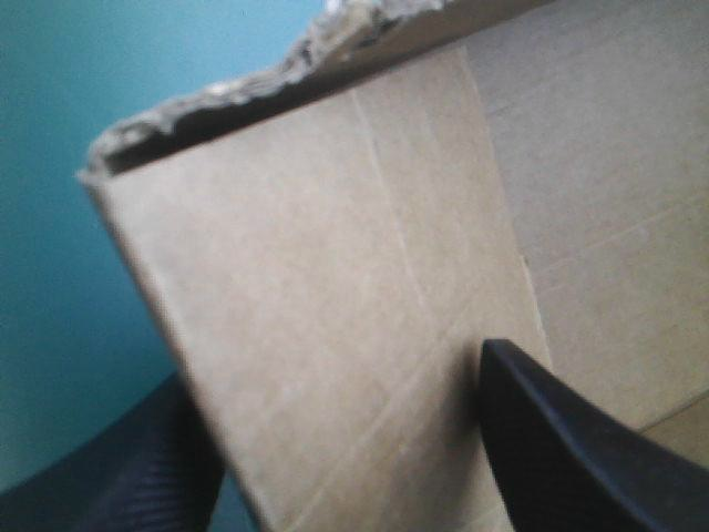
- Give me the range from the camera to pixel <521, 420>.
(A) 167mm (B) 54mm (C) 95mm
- (C)
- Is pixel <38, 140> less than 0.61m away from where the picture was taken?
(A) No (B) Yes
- (B)
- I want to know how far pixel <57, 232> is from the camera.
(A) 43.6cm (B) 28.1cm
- (B)
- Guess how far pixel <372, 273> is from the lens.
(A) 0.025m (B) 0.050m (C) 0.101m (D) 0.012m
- (C)
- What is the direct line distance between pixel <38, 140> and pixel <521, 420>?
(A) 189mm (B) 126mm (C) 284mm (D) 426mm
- (C)
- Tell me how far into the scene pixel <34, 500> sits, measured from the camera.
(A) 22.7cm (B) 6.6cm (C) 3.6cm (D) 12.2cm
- (B)
